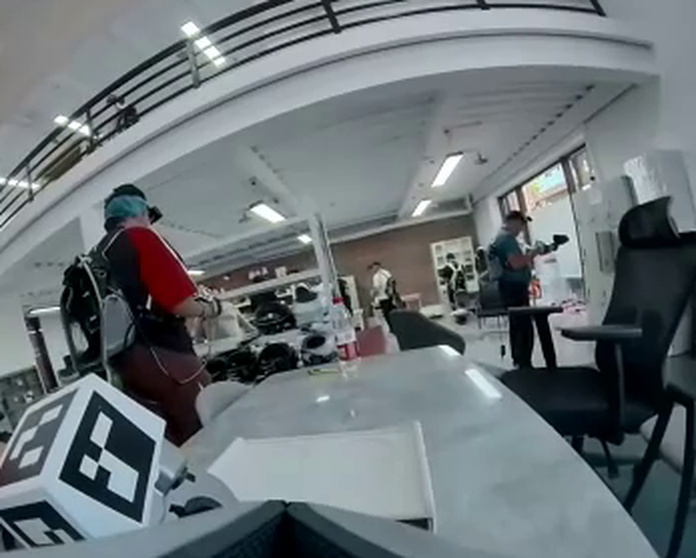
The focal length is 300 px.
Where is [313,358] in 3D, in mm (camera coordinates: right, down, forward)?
(-260, 615, 2310)

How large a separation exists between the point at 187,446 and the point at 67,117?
4151 millimetres

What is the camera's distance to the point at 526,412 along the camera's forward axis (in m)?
0.443

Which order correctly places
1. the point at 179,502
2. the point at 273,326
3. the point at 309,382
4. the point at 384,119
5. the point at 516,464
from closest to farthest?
the point at 179,502, the point at 516,464, the point at 309,382, the point at 273,326, the point at 384,119

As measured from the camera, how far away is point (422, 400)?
57.3cm

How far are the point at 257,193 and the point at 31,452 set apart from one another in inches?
171.30

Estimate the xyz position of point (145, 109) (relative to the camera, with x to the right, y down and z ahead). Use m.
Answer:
(-1.861, -1.779, 2.512)

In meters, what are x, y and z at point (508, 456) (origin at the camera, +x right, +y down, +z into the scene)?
(0.221, 0.218, 0.339)

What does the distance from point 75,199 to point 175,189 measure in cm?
112.7

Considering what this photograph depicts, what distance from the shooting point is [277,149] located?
10.536 feet

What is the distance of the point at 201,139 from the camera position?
2238 millimetres

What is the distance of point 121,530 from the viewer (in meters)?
0.079

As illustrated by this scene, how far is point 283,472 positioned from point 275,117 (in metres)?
2.474

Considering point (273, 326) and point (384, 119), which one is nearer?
point (273, 326)

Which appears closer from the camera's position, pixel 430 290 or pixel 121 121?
pixel 121 121

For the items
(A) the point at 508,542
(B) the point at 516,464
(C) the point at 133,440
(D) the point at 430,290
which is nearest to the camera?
(C) the point at 133,440

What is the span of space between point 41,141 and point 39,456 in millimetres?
4651

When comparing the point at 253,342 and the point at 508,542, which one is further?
the point at 253,342

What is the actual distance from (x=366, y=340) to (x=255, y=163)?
2.189 meters

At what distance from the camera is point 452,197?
5.293 metres

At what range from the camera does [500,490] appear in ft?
0.914

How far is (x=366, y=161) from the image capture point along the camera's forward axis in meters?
4.101

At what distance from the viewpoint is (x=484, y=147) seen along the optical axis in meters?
4.273
